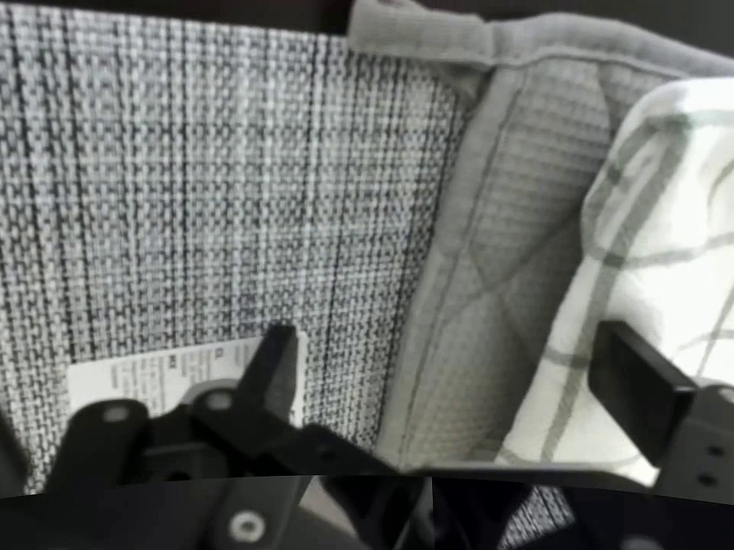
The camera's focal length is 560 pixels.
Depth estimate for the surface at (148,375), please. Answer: Roughly 148 millimetres from the viewpoint.
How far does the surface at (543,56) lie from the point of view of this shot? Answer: Depth: 153 millimetres.
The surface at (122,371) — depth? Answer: Depth: 144 millimetres.
